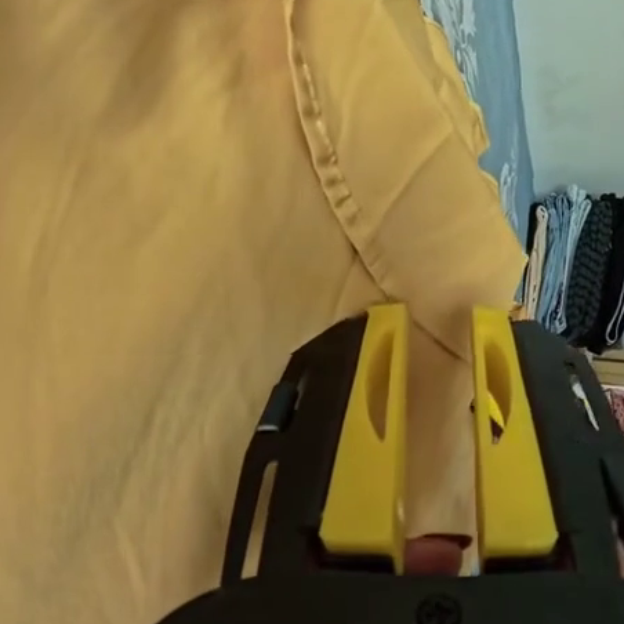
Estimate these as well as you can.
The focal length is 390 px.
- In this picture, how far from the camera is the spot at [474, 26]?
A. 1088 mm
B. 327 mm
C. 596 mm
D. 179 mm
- B.
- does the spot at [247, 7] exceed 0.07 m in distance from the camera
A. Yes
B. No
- A.
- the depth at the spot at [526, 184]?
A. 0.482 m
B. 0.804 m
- B.
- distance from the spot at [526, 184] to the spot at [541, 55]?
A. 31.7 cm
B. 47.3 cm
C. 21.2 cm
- A.
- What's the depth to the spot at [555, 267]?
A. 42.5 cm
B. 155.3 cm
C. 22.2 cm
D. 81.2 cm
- D.
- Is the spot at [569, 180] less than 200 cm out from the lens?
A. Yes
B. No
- A.
